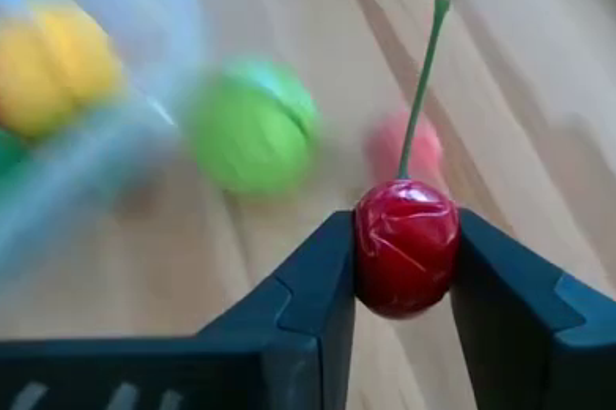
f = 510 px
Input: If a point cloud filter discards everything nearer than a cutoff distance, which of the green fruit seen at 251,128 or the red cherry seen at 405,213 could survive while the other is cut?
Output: the green fruit
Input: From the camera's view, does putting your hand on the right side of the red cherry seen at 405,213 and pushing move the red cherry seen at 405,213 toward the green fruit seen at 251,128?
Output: yes
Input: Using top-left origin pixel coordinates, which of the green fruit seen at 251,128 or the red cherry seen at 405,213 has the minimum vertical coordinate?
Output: the green fruit
